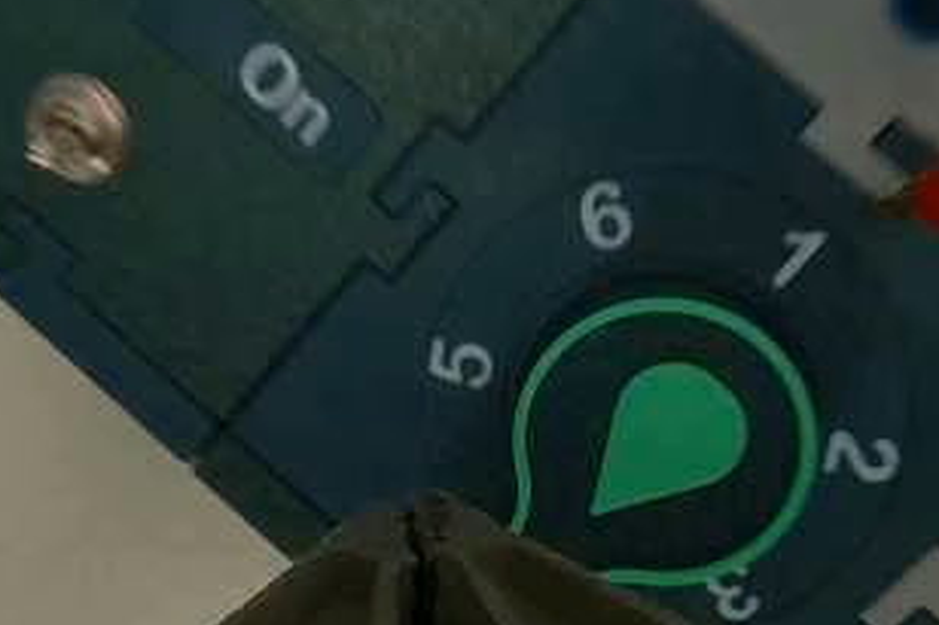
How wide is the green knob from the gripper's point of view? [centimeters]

Roughly 2.0 cm.

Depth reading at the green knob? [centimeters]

The camera is 18.3 cm from the green knob.

